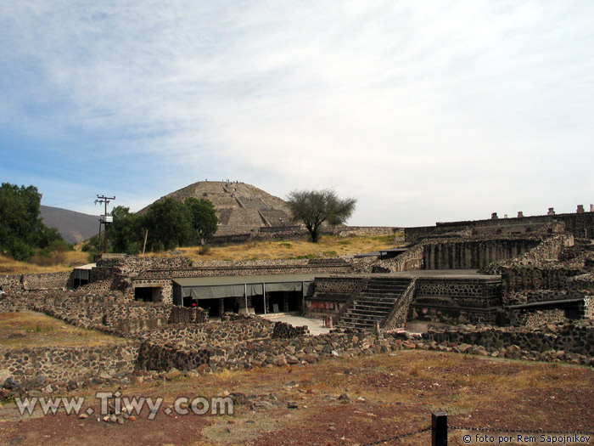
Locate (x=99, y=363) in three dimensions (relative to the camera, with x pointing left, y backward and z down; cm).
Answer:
(476, -1155, 337)

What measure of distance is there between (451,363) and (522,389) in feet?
7.27

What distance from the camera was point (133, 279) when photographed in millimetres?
25469

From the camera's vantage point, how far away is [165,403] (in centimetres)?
720

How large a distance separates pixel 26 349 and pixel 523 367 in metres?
10.8

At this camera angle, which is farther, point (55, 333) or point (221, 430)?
point (55, 333)

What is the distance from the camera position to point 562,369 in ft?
29.3

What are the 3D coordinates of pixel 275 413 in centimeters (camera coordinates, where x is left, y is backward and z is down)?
(31, -682, 270)

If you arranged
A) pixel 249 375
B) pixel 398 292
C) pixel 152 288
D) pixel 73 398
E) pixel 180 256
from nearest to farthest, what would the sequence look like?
pixel 73 398, pixel 249 375, pixel 398 292, pixel 152 288, pixel 180 256

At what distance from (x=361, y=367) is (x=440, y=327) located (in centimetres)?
962

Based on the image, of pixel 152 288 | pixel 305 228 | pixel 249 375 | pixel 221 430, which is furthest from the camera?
pixel 305 228

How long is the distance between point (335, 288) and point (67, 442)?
1926cm

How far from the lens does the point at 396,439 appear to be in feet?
18.6

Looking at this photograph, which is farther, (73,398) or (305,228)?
(305,228)

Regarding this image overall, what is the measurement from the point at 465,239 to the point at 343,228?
33.1m

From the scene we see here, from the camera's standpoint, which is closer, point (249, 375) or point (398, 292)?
point (249, 375)

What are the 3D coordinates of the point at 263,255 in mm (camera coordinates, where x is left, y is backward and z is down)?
(2915, -41688, 2804)

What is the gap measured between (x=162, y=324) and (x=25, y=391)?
11.1m

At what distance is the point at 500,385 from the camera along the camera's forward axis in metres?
8.11

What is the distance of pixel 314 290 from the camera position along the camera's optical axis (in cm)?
2653

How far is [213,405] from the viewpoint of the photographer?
7082mm

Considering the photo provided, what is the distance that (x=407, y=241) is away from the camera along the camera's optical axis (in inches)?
1556

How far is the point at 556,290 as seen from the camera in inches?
677
